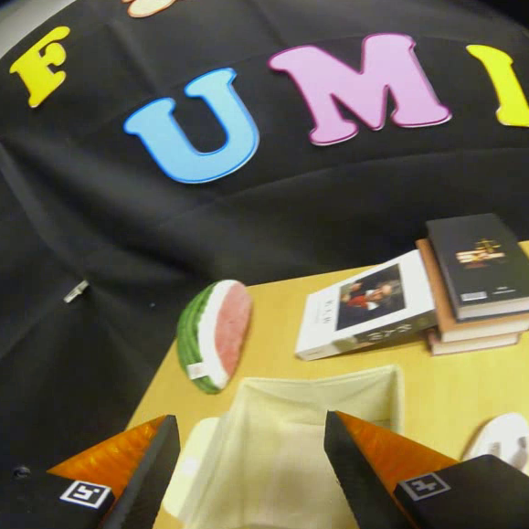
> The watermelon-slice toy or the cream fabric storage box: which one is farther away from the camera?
the watermelon-slice toy
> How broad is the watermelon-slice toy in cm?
15.5 cm
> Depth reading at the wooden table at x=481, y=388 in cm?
34.9 cm
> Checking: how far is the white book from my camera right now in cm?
48.7 cm
